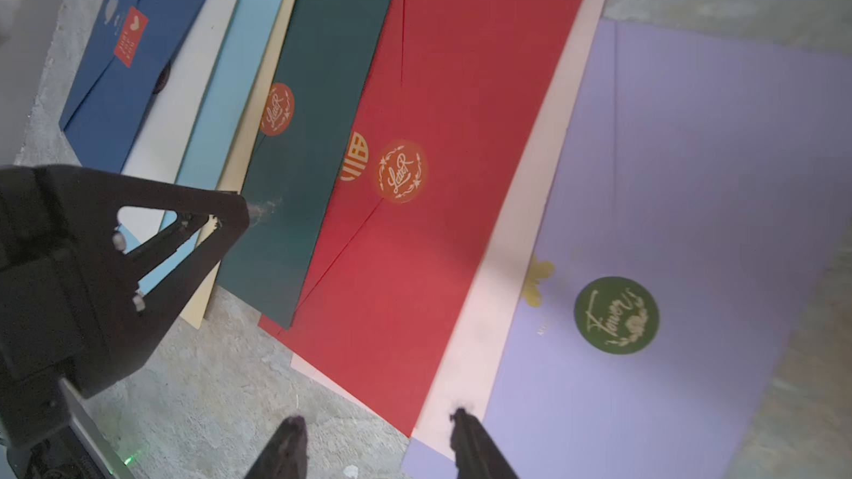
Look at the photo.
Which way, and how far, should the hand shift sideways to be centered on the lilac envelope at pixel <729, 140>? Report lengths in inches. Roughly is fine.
Right by 5 in.
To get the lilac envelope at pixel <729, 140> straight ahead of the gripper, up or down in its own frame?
Up.
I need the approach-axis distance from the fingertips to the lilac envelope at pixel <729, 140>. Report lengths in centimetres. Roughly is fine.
Approx. 8 cm.
